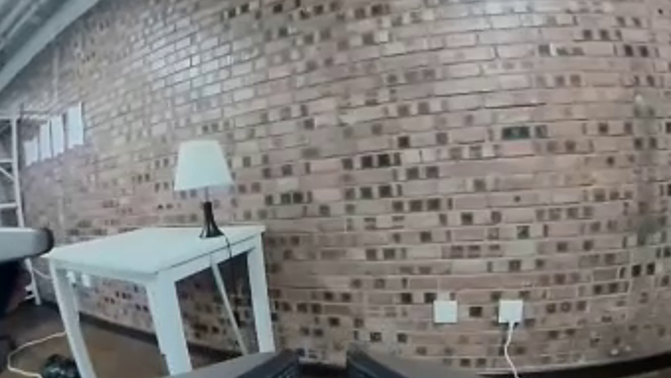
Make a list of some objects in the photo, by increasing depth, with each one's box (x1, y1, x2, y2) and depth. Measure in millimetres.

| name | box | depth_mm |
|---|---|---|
| white table lamp | [174, 139, 234, 237] | 1008 |
| white wall socket | [499, 299, 525, 325] | 1010 |
| white wall socket | [433, 299, 459, 325] | 1093 |

